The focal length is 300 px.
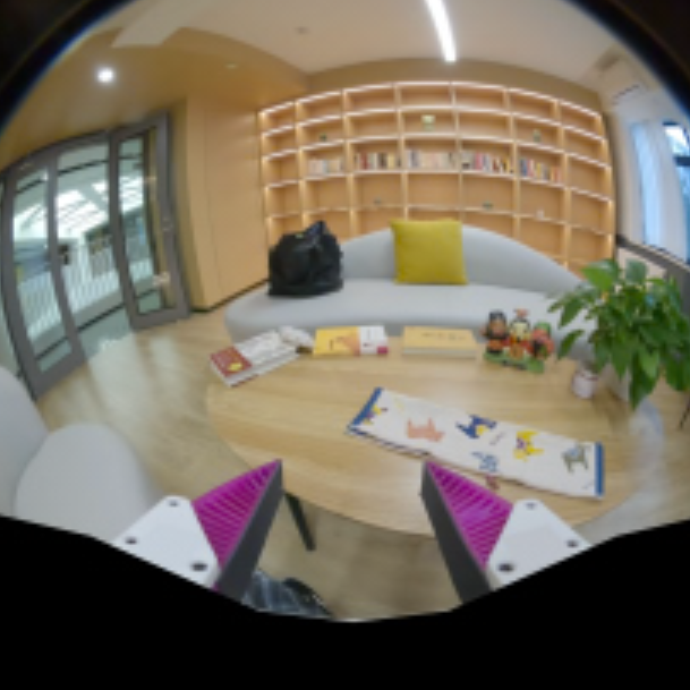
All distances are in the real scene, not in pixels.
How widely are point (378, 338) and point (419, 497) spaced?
509 millimetres

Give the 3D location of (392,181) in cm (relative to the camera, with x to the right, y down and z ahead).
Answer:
(48.3, -170.8, 274.8)

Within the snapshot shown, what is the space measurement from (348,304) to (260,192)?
7.904ft

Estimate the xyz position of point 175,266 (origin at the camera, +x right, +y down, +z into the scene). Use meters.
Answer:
(-1.567, -0.726, 2.349)

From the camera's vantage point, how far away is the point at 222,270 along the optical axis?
2.70 meters

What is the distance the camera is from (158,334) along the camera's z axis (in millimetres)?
2334

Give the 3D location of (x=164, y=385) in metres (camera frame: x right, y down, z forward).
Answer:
(-1.119, 0.244, 1.587)

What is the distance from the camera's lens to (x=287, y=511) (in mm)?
866

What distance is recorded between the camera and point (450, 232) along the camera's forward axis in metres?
1.50

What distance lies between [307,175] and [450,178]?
151.9cm

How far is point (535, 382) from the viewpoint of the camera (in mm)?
610

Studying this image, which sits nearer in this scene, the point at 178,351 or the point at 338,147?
the point at 178,351

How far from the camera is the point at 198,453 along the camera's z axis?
1093mm

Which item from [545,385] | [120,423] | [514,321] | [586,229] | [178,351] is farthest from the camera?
[586,229]

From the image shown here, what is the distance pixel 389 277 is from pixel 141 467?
1.51 meters

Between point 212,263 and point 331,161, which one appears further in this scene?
point 331,161

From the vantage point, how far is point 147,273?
8.152ft

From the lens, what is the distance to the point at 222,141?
2206 millimetres

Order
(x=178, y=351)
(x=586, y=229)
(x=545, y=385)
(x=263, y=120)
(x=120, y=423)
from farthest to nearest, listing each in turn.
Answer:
1. (x=263, y=120)
2. (x=586, y=229)
3. (x=178, y=351)
4. (x=120, y=423)
5. (x=545, y=385)

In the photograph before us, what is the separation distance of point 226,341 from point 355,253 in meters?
1.13

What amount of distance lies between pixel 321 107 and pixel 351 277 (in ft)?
7.71

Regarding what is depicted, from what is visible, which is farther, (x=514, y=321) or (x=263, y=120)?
(x=263, y=120)

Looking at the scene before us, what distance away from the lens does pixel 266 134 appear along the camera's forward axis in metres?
2.63
